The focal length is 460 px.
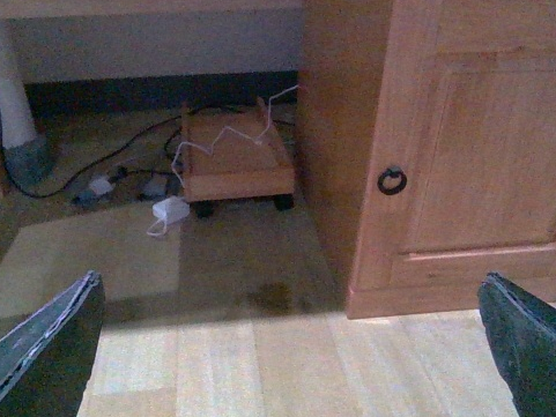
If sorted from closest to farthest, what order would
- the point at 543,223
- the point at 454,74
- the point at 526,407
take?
1. the point at 526,407
2. the point at 454,74
3. the point at 543,223

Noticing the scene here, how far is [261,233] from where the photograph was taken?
1051mm

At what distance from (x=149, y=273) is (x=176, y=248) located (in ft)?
0.29

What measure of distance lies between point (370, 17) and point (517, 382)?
1.997ft

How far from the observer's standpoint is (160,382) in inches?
28.27

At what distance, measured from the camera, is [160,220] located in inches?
43.31

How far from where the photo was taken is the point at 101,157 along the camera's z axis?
4.439 ft

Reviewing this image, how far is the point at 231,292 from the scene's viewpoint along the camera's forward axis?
89.2cm

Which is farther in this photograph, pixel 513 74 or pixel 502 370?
pixel 513 74

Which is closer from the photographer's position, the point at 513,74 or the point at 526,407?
the point at 526,407

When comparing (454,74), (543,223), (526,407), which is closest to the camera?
(526,407)

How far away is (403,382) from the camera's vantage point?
73.5cm

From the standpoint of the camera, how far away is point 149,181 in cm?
123.5

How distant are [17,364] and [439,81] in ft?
2.04

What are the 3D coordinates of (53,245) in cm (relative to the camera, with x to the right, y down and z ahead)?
(-50.3, 8.3, 100.6)

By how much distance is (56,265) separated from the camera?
3.116ft

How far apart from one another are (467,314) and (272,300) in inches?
13.93

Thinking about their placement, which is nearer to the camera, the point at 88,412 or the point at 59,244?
the point at 88,412

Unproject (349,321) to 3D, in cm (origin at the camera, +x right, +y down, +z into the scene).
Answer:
(12.6, 20.1, 83.8)

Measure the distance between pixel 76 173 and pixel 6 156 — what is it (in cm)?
18.6

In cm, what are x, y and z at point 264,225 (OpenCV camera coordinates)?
(-3.3, 3.9, 107.8)

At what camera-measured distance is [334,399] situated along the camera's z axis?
0.70m

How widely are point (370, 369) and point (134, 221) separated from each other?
638 millimetres
